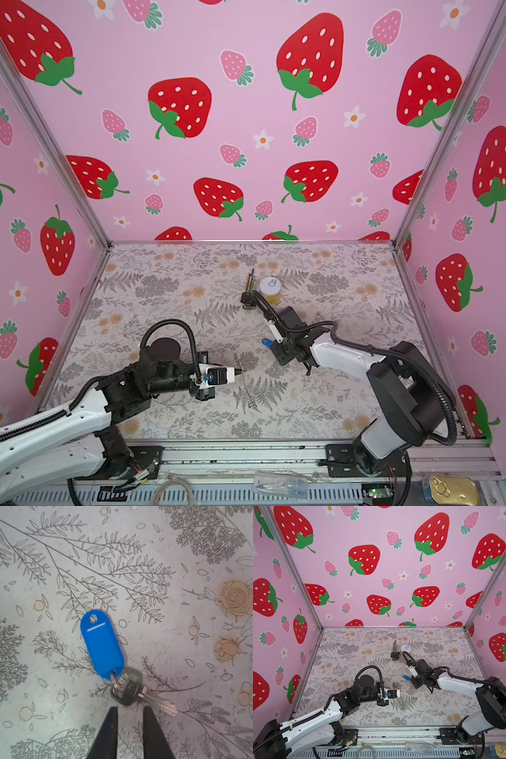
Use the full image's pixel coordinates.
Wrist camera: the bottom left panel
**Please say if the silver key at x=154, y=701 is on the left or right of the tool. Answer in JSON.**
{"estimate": "right"}

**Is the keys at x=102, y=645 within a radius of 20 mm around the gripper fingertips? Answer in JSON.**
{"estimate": false}

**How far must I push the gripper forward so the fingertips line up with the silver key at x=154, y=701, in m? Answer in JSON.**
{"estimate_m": 0.024}

